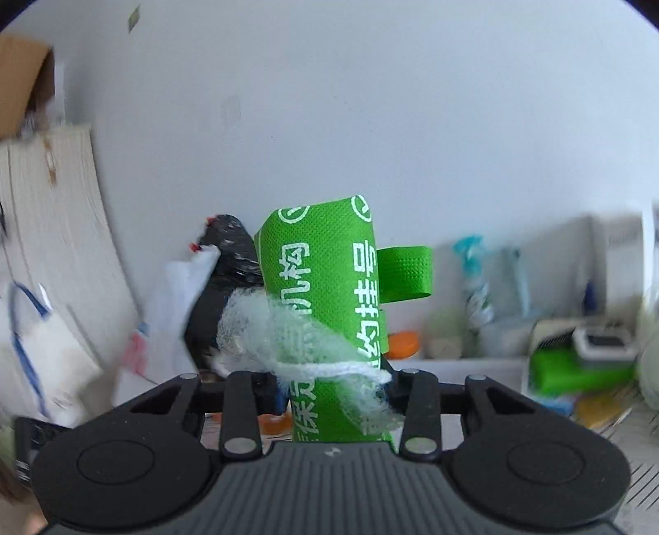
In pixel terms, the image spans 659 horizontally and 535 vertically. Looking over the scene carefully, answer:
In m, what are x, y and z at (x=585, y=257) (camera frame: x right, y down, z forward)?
(0.391, -0.041, 0.351)

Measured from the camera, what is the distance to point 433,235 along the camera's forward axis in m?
0.47

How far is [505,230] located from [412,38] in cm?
34.3

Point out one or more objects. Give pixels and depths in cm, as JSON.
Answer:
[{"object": "bag", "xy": [325, 288], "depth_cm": 10.6}]

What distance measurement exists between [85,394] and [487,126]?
4.137 ft

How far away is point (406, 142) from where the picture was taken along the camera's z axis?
0.44 m

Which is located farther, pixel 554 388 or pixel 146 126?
pixel 146 126

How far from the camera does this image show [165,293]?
1.738 feet

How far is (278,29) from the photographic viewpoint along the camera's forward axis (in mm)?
447

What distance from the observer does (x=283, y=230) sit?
0.11m

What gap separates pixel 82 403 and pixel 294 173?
0.97m

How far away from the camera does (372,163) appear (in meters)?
0.48

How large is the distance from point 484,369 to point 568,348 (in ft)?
0.42

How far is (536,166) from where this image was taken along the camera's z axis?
1.158 ft

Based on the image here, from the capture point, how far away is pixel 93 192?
89.3 centimetres

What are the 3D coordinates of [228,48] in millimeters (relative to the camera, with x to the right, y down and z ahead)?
(-229, -527, 508)

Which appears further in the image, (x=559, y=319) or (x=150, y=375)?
(x=150, y=375)

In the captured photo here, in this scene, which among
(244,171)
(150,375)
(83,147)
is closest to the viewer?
(150,375)
